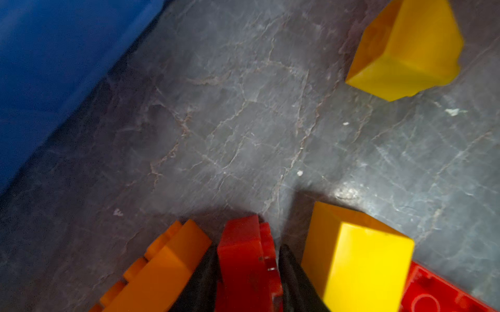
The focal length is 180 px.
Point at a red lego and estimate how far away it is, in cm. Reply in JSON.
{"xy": [249, 288], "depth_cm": 7.7}
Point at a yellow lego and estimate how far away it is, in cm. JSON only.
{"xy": [356, 259], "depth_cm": 7.4}
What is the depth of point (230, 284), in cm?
7.7
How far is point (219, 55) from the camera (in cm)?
10.5
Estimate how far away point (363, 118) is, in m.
0.104
